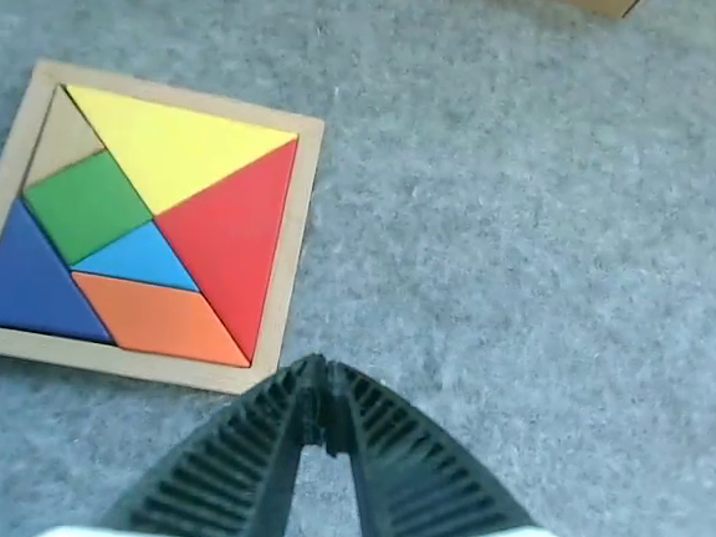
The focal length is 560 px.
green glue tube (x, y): no green glue tube visible
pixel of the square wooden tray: (177,101)
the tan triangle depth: 8.9 inches
